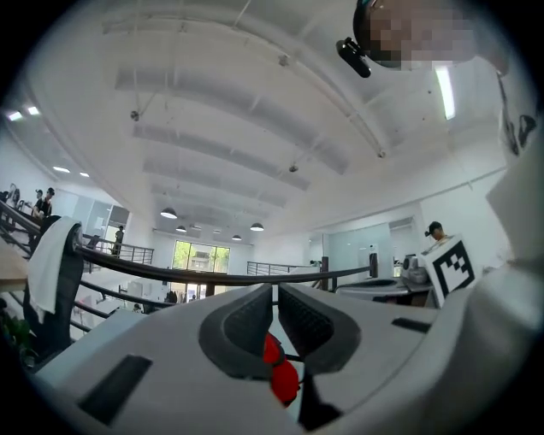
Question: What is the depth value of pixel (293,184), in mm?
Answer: 4231

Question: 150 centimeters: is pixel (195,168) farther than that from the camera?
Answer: Yes

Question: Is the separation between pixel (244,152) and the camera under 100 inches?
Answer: No

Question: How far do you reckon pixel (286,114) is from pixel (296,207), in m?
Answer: 3.275

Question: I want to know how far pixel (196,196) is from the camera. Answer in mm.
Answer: 4960

